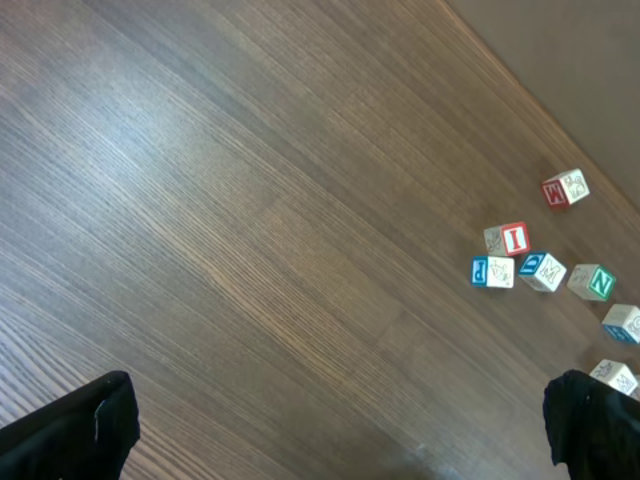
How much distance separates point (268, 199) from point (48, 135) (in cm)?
18.9

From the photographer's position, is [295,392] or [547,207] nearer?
[295,392]

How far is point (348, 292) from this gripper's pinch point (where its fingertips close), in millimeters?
323

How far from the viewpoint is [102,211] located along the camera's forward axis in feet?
1.245

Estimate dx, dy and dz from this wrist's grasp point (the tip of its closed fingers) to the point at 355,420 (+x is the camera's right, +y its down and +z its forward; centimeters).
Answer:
(2.9, 13.8, 31.4)

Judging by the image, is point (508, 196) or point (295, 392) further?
point (508, 196)

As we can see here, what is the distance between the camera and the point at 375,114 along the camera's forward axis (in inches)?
17.21

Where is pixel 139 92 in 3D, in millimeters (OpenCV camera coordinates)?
(-159, -130, 393)

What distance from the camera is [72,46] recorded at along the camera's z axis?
0.385 m

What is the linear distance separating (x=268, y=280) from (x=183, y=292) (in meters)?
0.075

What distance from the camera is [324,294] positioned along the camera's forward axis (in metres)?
0.412

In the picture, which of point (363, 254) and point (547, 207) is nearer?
point (363, 254)

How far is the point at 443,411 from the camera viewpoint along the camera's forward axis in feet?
1.405

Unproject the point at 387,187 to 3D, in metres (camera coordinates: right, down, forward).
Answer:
(0.068, -0.053, 0.434)

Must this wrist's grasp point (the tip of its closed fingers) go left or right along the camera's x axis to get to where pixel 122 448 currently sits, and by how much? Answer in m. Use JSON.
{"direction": "left", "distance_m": 0.047}

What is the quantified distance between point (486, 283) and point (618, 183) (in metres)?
0.230

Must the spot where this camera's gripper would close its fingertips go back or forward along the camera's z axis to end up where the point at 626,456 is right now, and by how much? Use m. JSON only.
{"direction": "back", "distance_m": 0.026}

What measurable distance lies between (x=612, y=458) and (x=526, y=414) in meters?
0.434

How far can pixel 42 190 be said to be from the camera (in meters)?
0.371

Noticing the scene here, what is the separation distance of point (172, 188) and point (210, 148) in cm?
4.9

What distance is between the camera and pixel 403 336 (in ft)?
1.396

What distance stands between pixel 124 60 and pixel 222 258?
0.636ft

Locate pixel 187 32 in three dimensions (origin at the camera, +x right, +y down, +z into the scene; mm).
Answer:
(-121, -191, 405)

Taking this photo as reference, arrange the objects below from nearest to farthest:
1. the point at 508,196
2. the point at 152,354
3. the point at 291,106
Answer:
the point at 152,354, the point at 291,106, the point at 508,196

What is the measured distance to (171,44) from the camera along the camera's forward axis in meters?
0.401

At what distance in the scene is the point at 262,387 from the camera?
39.5 centimetres

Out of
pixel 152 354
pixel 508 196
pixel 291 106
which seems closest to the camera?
pixel 152 354
